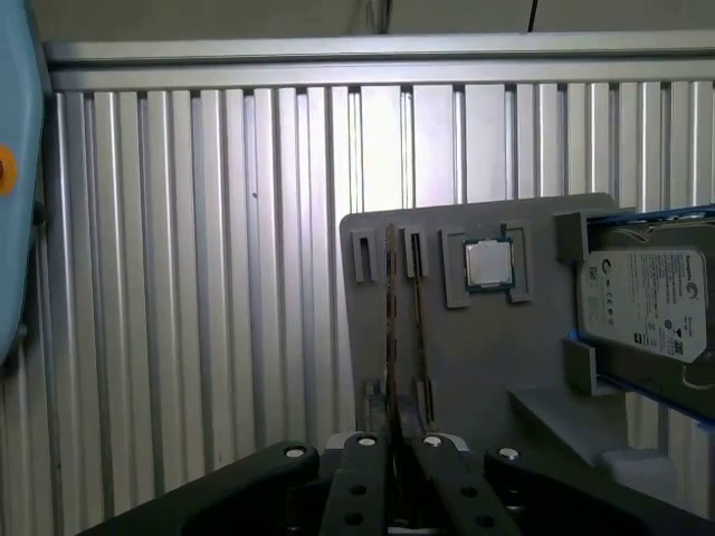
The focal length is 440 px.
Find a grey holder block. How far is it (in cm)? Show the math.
Position in the image: (579, 356)
Opposite edges: (566, 339), (597, 396)
Apparent size = sqrt((597 - 566)^2 + (396 - 339)^2) = 65 px
Physical size: about 4.5 cm
Depth = focal length * physical size / apparent size = 440 * 4.5 / 65 = 30.5 cm
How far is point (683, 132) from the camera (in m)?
0.331
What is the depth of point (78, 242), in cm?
32.8
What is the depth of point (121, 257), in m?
0.329
